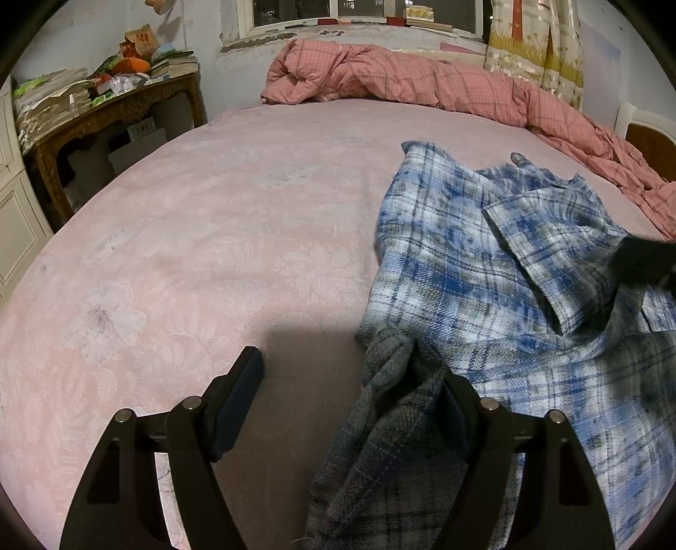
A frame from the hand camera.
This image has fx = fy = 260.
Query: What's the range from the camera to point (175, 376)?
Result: 11 centimeters.
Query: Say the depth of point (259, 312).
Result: 14 centimeters.
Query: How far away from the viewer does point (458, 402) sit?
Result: 7 centimeters.
